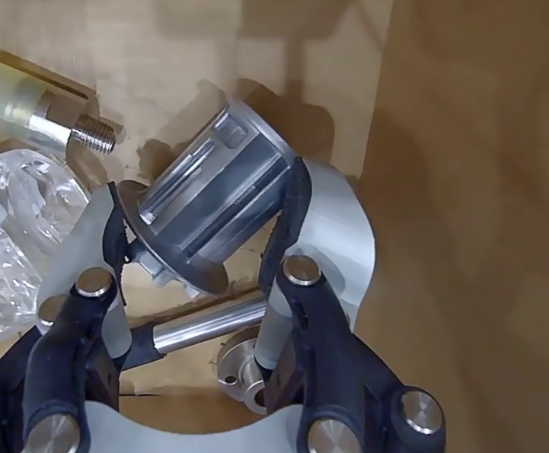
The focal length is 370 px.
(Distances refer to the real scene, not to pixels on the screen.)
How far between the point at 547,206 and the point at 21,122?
0.162m

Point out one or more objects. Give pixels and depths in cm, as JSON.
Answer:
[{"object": "grey metal hub", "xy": [218, 163], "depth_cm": 11.6}]

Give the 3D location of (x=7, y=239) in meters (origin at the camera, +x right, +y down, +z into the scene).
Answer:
(-0.099, 0.005, 0.119)

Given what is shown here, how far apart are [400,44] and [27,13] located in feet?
0.457

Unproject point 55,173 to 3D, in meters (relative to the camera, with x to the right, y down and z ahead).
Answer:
(-0.086, -0.020, 0.127)

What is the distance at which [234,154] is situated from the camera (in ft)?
0.377

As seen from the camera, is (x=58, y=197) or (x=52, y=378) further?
(x=58, y=197)

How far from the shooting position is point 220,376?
19.8 centimetres

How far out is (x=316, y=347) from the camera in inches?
3.01

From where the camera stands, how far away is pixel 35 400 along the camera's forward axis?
5.9 cm

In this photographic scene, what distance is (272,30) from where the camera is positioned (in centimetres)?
13.0

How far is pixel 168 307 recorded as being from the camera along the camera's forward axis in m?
0.185

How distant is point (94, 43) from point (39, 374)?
0.376ft

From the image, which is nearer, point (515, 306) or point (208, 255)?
point (515, 306)

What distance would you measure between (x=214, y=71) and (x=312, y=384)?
113 mm

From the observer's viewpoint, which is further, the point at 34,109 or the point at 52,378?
the point at 34,109

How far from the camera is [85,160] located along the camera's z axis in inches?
5.55

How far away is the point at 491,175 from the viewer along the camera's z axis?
0.108m
